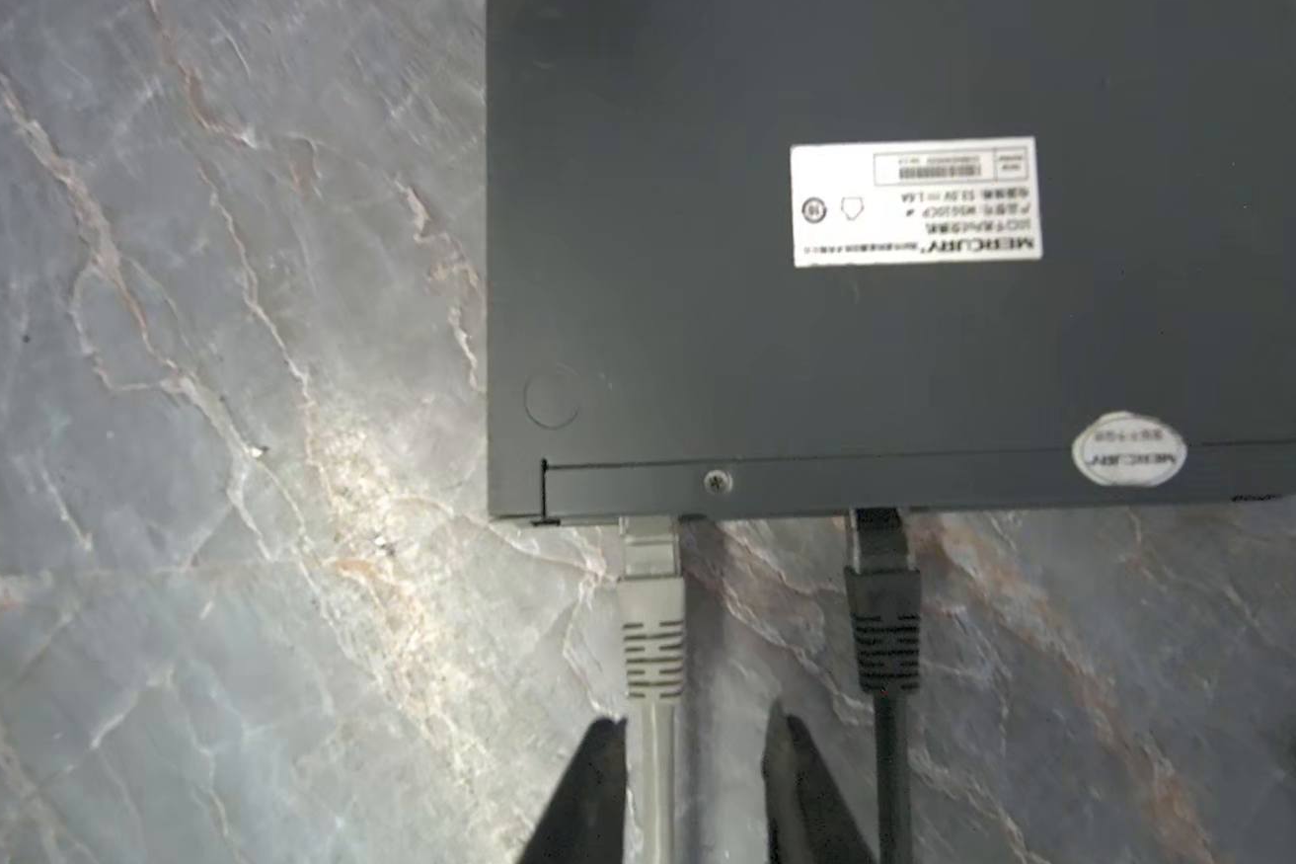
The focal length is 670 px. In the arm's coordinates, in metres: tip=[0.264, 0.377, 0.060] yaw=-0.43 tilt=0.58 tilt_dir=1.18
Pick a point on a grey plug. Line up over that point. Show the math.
Grey plug: pixel (651, 616)
Going straight down, the gripper lands at: (689, 679)
Offset right in the image ~ -0.006 m
Offset up in the image ~ 0.011 m
Image right, in the arm's axes = (cos(yaw), sin(yaw)) = (cos(-0.43), sin(-0.43)) = (0.909, -0.417)
Image up, in the arm's axes = (-sin(yaw), cos(yaw)) = (0.417, 0.909)
Move = offset right * image right + offset up * image up = -0.006 * (0.909, -0.417) + 0.011 * (0.417, 0.909) = (-0.001, 0.013) m
New position = tip + move = (0.264, 0.377) + (-0.001, 0.013) = (0.263, 0.390) m
Distance to move = sqrt((-0.001)**2 + 0.013**2) = 0.013 m
Lined up before the move (within 0.02 m)? 0.013 < 0.02, so yes
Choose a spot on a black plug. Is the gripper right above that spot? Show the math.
Black plug: pixel (883, 616)
Going straight down, the gripper lands at: (689, 679)
Offset right in the image ~ 0.037 m
Offset up in the image ~ 0.010 m
Image right, in the arm's axes = (cos(yaw), sin(yaw)) = (cos(-0.43), sin(-0.43)) = (0.909, -0.417)
Image up, in the arm's axes = (-sin(yaw), cos(yaw)) = (0.417, 0.909)
Move = offset right * image right + offset up * image up = 0.037 * (0.909, -0.417) + 0.010 * (0.417, 0.909) = (0.038, -0.006) m
New position = tip + move = (0.264, 0.377) + (0.038, -0.006) = (0.302, 0.371) m
Distance to move = sqrt(0.038**2 + (-0.006)**2) = 0.038 m
Lined up (within 0.02 m)? 0.038 >= 0.02, so no
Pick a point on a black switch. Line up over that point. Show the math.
Black switch: pixel (916, 216)
Going straight down, the gripper lands at: (689, 679)
Offset right in the image ~ 0.043 m
Offset up in the image ~ 0.080 m
Image right, in the arm's axes = (cos(yaw), sin(yaw)) = (cos(-0.43), sin(-0.43)) = (0.909, -0.417)
Image up, in the arm's axes = (-sin(yaw), cos(yaw)) = (0.417, 0.909)
Move = offset right * image right + offset up * image up = 0.043 * (0.909, -0.417) + 0.080 * (0.417, 0.909) = (0.072, 0.055) m
New position = tip + move = (0.264, 0.377) + (0.072, 0.055) = (0.336, 0.432) m
Distance to move = sqrt(0.072**2 + 0.055**2) = 0.091 m
Lined up before the move (within 0.02 m)? 0.091 >= 0.02, so no
